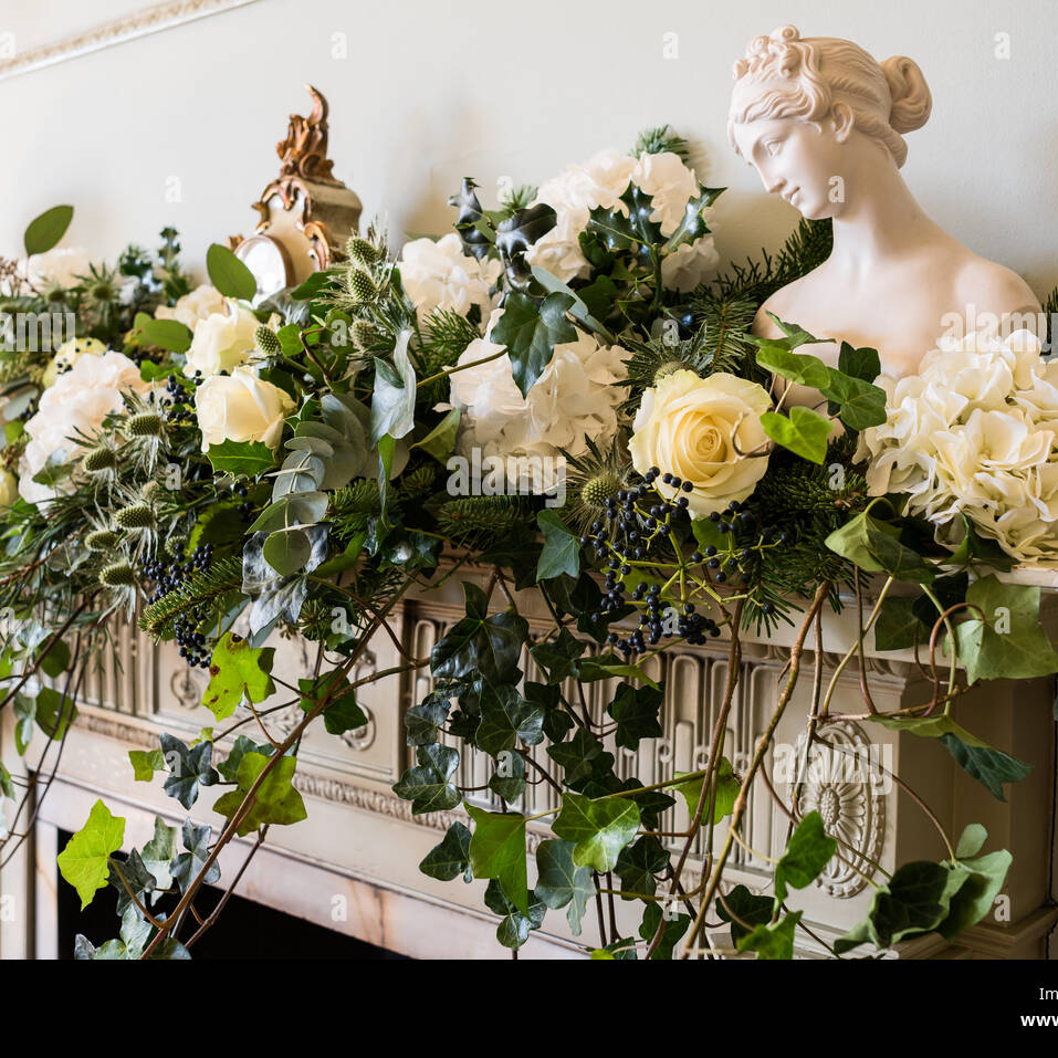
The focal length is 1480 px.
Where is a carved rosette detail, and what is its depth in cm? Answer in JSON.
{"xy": [846, 800], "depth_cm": 110.8}
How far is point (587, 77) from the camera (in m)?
1.394
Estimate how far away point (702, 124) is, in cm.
131.2
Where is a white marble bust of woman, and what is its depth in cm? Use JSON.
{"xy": [863, 196], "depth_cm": 106.4}
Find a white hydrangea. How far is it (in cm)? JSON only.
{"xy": [1008, 449], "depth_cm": 91.4}
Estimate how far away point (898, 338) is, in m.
1.051
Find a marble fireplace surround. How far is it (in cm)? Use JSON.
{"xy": [452, 915], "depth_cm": 141.8}
